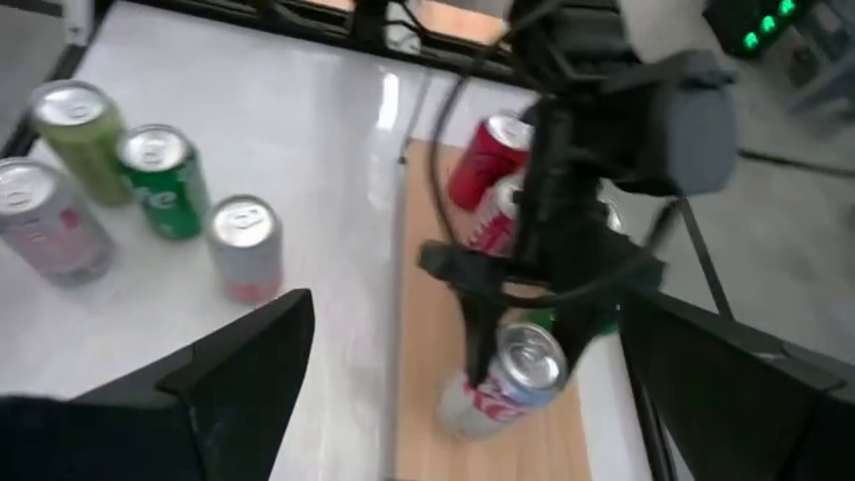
**Question:** Do we move right or left to line up with the green can @ x=158, y=154?
**Answer:** left

**Question:** Camera view: the red can @ x=494, y=158 left or right of the gripper?
**Answer:** right

**Question:** Given the gripper's current pointing direction, how far ahead of the fingertips is the silver can @ x=242, y=222 in meters? Roughly is fine.
**Answer:** 0.26 metres

**Question:** Could you work out how far sideways the hand has to go to line up with the silver can @ x=242, y=222 in meters? Roughly is fine.
**Answer:** left by 0.17 metres

